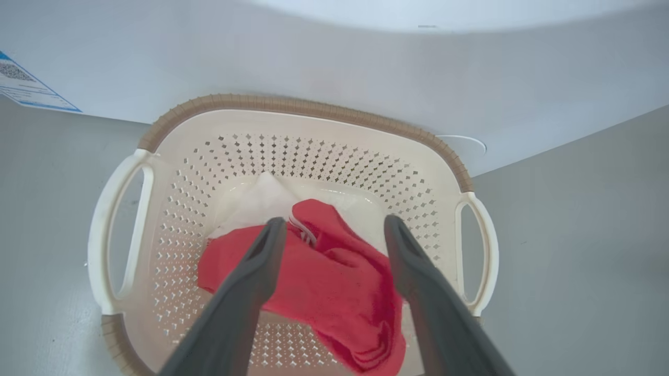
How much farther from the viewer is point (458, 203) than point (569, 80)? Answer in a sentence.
I'd say 5.1 centimeters.
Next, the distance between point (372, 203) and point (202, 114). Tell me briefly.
Around 21.2 centimeters, point to point.
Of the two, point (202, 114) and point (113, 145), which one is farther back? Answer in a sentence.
Point (113, 145) sits farther back.
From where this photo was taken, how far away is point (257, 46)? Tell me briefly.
Maybe 15.9 centimeters.
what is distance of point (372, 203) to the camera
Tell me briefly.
Roughly 32.3 centimeters.
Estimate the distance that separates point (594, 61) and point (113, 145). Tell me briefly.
About 46.6 centimeters apart.
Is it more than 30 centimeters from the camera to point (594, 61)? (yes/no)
no
